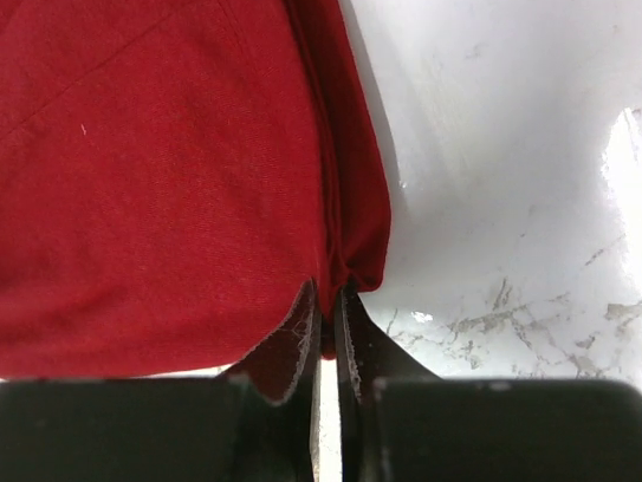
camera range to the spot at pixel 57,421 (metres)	0.034
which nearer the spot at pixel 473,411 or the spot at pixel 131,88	spot at pixel 473,411
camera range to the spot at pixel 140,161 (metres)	0.162
